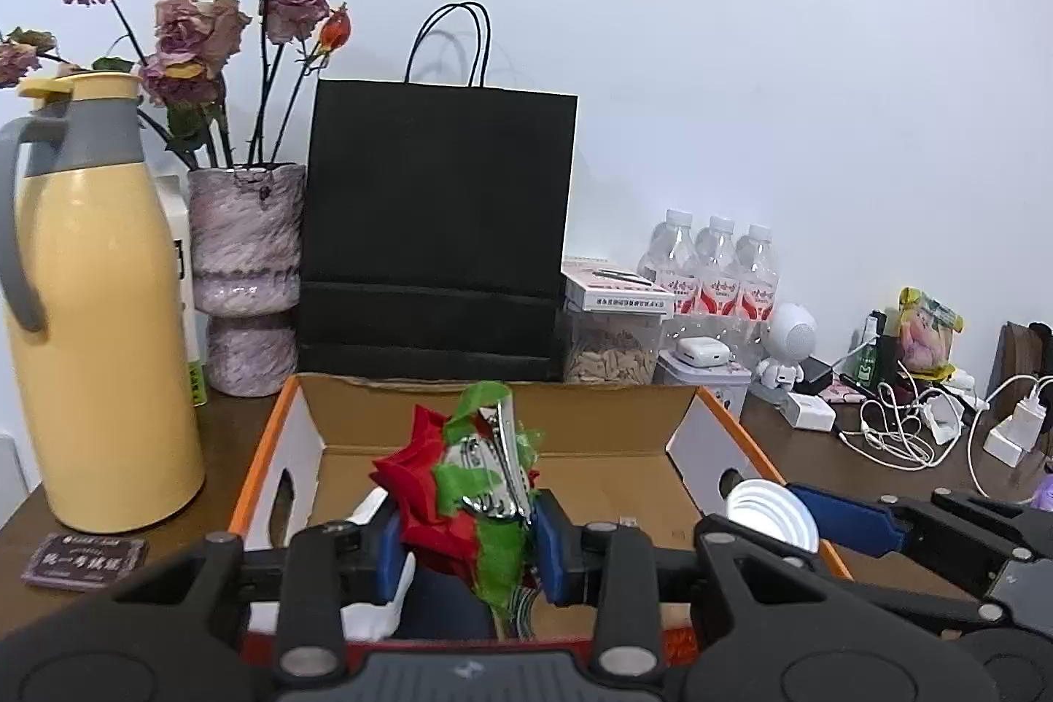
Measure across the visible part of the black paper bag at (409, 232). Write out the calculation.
True size ≈ 24.9 cm
Edges: (302, 226), (563, 241)
Size in the image = √((563 - 302)² + (241 - 226)²) = 261 px
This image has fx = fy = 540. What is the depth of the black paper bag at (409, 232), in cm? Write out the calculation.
Depth = focal length × true size / size in the image = 540 × 24.9 / 261 = 51.5 cm
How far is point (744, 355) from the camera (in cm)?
64.9
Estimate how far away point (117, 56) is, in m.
0.39
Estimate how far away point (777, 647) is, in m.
0.06
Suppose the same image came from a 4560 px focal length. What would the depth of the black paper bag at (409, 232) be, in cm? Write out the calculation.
Depth = focal length × true size / size in the image = 4560 × 24.9 / 261 = 435.0 cm
